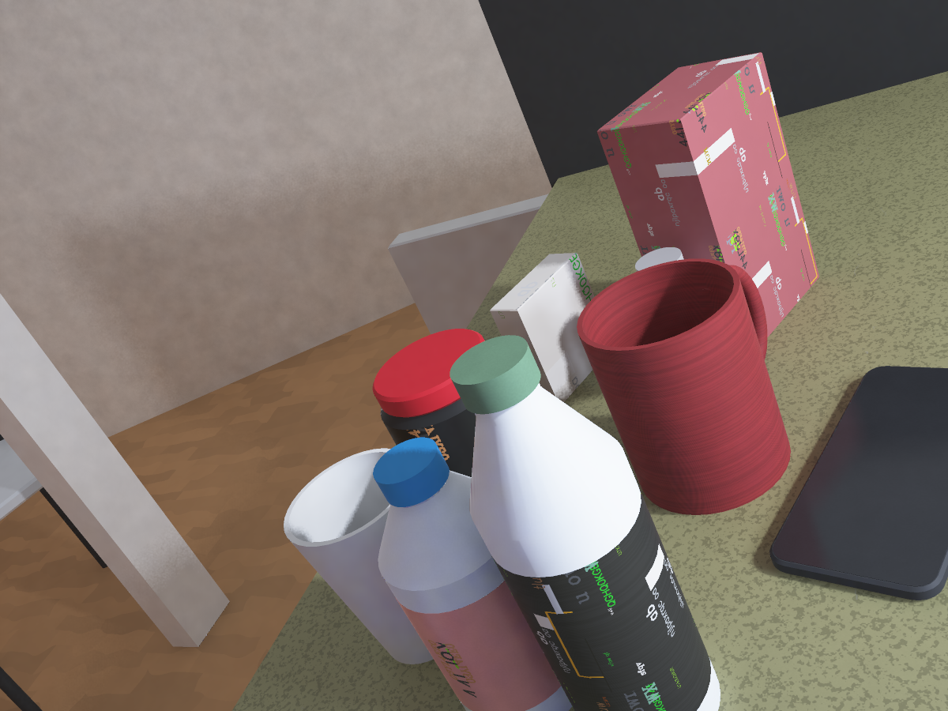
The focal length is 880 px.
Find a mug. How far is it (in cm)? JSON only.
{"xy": [689, 383], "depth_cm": 43.6}
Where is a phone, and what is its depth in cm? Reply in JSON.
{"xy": [878, 491], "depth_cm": 43.2}
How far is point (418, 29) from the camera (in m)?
2.747
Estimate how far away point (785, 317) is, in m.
0.607
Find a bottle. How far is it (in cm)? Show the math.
Location: (577, 543)
Endpoints: (498, 569), (646, 506)
Span in pixels = √((646 - 498)² + (569 - 506)²) = 161 px
Real span ≈ 6.1 cm
Depth = focal length · real span / span in pixels = 880 · 6.1 / 161 = 33.3 cm
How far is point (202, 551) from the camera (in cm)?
229.4
